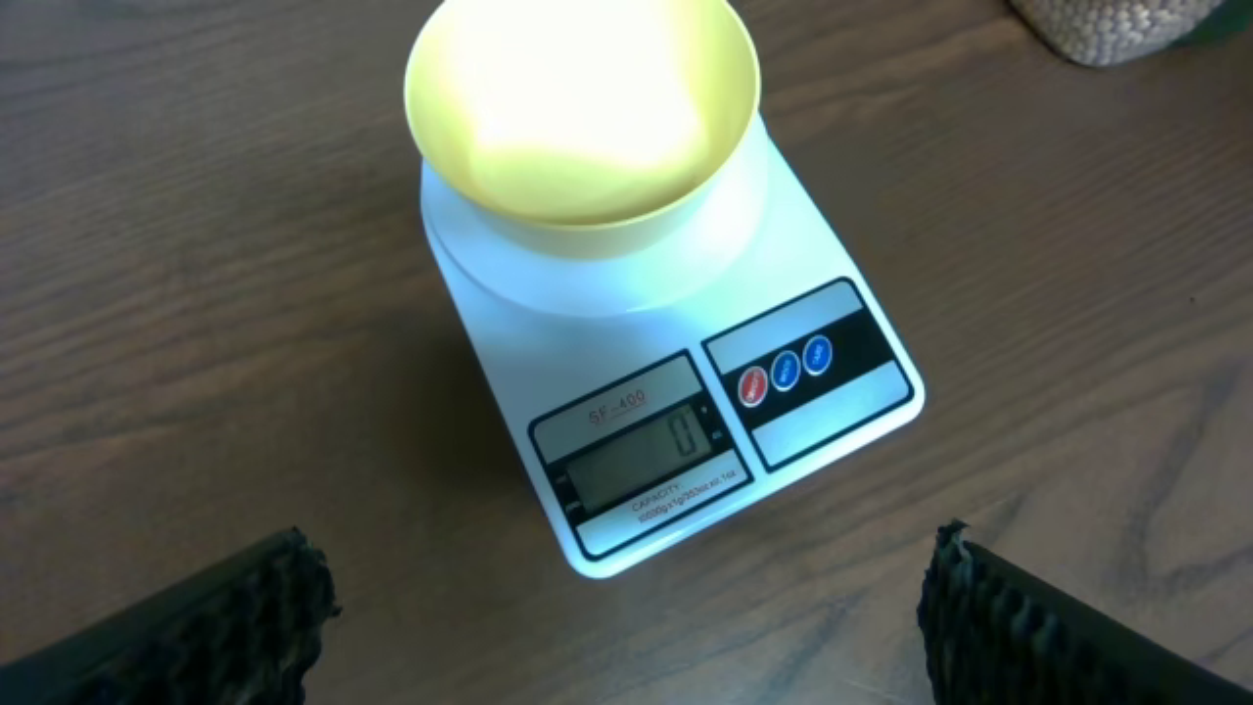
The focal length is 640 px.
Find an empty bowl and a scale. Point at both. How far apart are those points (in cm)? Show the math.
Empty bowl: pixel (584, 98), depth ~ 25.6 cm
Scale: pixel (813, 234), depth ~ 26.2 cm
Offset across the image ~ 10.8 cm
Depth offset = 26.2 - 25.6 = 0.6 cm
Distance = sqrt(offset across the image**2 + depth offset**2) = sqrt(10.8**2 + 0.6**2) = 10.8 cm
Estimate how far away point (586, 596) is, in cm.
23.5
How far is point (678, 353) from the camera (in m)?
0.244
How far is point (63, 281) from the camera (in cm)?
27.8
